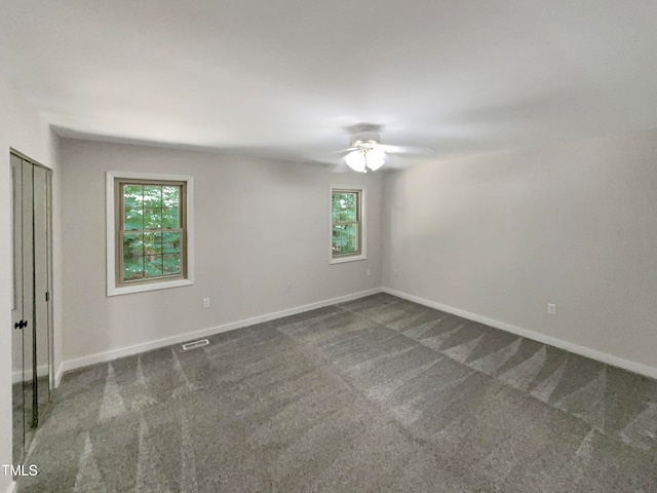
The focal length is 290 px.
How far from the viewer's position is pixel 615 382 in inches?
108

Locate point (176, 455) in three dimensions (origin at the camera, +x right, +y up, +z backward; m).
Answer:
(-1.01, -1.38, -1.93)

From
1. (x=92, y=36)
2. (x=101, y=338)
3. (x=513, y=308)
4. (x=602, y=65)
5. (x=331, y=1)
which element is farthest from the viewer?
(x=513, y=308)

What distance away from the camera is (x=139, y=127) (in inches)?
104

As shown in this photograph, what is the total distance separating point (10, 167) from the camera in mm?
1712

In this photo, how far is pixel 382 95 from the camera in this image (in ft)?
6.27

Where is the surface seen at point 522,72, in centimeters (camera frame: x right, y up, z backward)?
(106, 96, -160)

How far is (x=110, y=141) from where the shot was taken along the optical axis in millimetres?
3064

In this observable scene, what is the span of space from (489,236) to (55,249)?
4960 mm

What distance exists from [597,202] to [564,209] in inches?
11.6

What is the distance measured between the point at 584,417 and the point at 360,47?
9.98 feet

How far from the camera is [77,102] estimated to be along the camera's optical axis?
2023 mm

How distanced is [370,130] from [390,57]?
3.86ft

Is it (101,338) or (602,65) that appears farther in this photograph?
(101,338)

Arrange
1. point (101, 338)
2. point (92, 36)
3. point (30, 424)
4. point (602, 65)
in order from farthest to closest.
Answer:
1. point (101, 338)
2. point (30, 424)
3. point (602, 65)
4. point (92, 36)

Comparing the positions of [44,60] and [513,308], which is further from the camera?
[513,308]

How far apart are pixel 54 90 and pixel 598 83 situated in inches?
132

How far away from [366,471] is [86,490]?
64.2 inches

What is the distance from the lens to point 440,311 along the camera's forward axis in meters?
4.66

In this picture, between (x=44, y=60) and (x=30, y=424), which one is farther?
(x=30, y=424)

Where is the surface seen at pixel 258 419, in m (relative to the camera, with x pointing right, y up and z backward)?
(-0.55, -1.35, -2.27)

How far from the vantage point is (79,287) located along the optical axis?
304cm

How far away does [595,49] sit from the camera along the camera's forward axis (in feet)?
4.51
